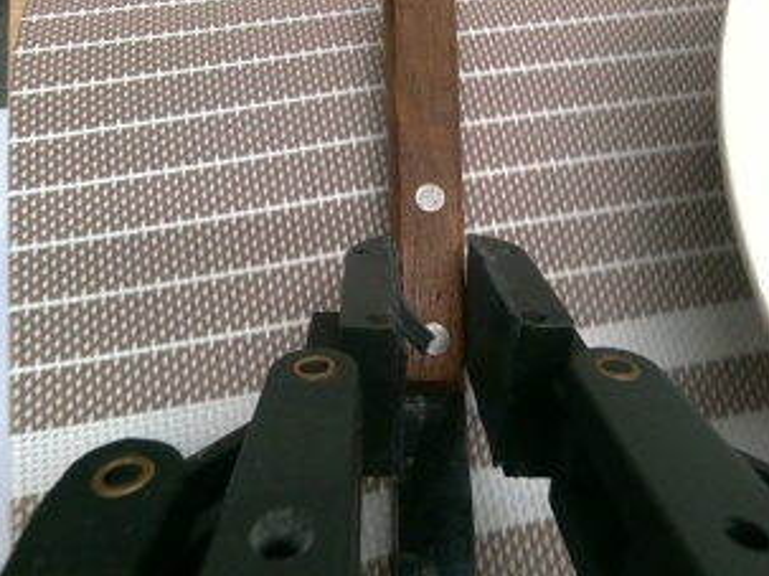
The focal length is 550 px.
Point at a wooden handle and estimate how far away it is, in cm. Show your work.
Position in the image: (430, 29)
Edges: (392, 182), (461, 179)
Apparent span = sqrt((461 - 392)^2 + (182 - 179)^2) = 69 px
Actual span: about 1.3 cm
Depth = focal length * actual span / apparent span = 550 * 1.3 / 69 = 10.4 cm
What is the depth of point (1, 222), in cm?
12.1
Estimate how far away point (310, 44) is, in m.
0.137
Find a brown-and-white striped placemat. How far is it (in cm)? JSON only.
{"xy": [199, 135], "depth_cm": 12.8}
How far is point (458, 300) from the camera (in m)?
0.099
